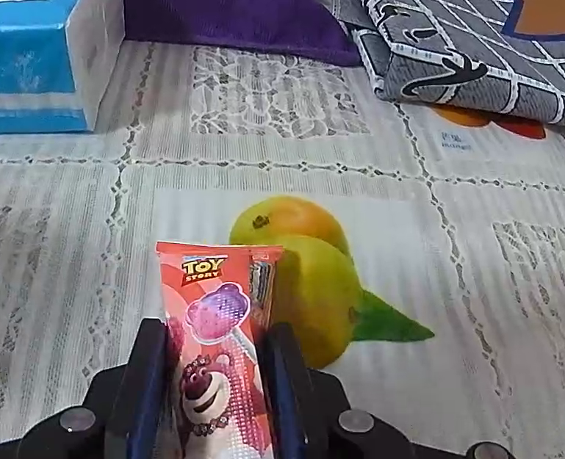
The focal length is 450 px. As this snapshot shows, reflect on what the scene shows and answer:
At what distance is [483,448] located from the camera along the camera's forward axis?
0.071 metres

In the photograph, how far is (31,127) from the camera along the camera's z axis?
163 mm

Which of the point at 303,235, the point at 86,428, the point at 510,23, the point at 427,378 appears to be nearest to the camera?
the point at 86,428

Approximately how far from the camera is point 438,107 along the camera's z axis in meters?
0.219

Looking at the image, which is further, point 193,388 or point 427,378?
point 427,378

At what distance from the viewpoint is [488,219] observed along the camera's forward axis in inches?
6.94

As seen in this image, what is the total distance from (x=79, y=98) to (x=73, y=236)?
0.055 meters

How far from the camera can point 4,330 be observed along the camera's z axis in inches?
4.48

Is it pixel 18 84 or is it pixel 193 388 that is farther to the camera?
pixel 18 84

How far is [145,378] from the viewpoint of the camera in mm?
89

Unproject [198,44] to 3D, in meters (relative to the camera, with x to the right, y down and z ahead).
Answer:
(-0.043, -0.100, 0.226)

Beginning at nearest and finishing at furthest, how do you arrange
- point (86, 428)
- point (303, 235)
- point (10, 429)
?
point (86, 428) → point (10, 429) → point (303, 235)

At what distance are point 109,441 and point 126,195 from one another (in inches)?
4.00

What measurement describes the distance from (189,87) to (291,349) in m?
0.142

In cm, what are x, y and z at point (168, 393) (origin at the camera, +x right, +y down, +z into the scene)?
(-2.6, 3.9, 10.1)

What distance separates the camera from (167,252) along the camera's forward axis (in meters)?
0.127

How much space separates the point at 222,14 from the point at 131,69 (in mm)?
56

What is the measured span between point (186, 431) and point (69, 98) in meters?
0.128

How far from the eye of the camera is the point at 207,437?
0.300 ft

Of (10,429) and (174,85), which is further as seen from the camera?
(174,85)

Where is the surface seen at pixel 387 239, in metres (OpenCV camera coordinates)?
(0.038, 0.004, 0.160)

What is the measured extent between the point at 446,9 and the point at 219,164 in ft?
0.600

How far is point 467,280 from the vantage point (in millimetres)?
155
